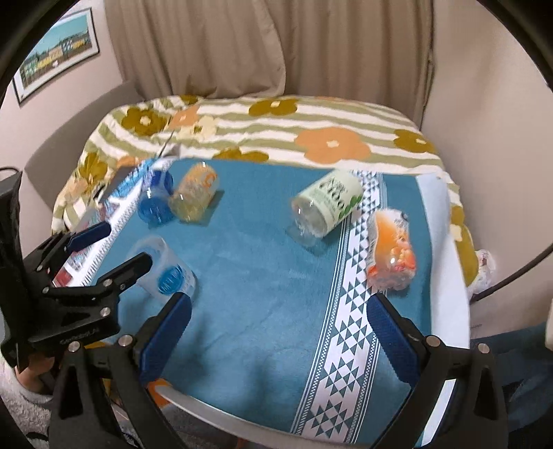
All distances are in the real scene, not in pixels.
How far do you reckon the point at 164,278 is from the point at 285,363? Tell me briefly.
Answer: ~5.7 inches
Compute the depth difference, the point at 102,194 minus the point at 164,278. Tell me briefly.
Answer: 17.3 inches more distance.
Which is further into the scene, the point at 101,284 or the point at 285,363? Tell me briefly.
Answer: the point at 285,363
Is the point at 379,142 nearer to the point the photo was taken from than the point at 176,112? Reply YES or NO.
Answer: YES.
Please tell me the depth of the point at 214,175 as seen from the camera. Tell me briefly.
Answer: Its depth is about 11.8 inches.
